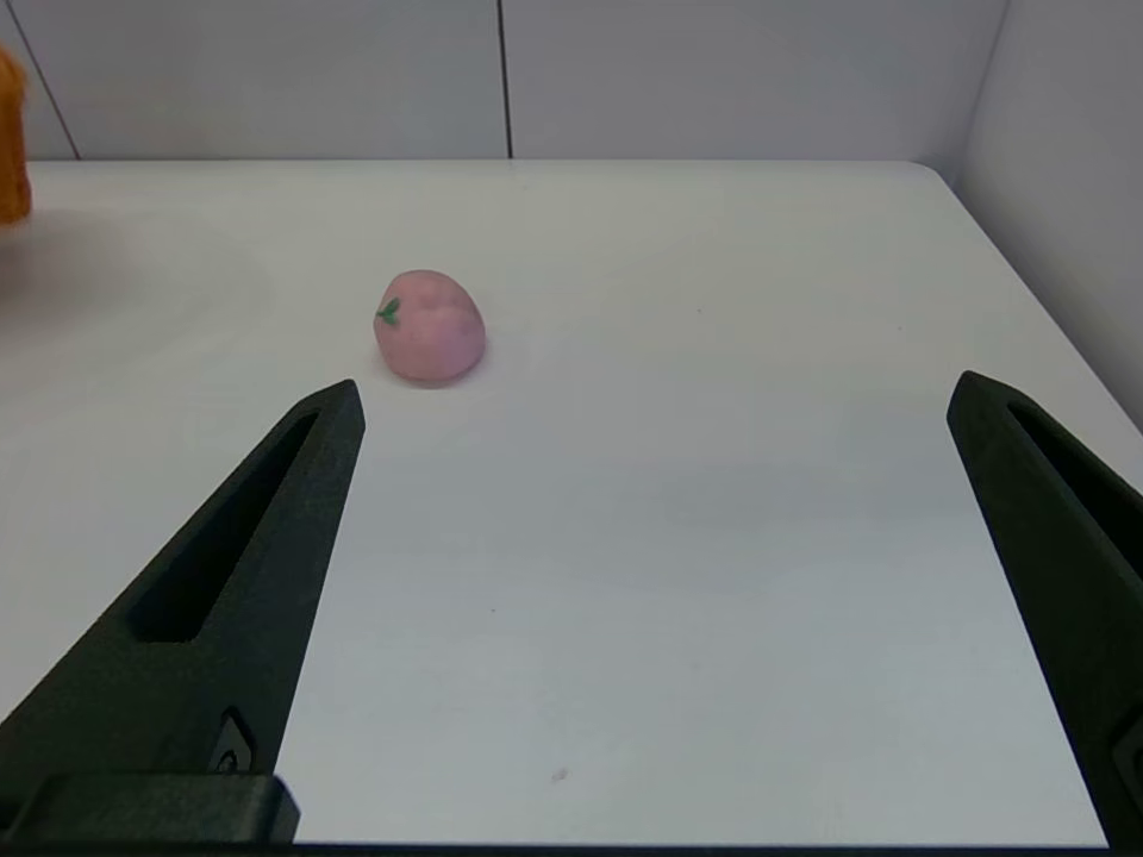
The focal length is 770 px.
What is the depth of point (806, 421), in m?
0.395
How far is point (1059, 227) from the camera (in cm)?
51.3
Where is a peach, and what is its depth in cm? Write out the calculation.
Pixel: (428, 324)
Edge pixels: (414, 270), (443, 385)
Size in pixels = √((443 − 414)² + (385 − 270)²) = 119 px
Physical size ≈ 6.6 cm
Distance = focal length × physical size / size in pixels = 770 × 6.6 / 119 = 42.7 cm
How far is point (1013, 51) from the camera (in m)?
0.575
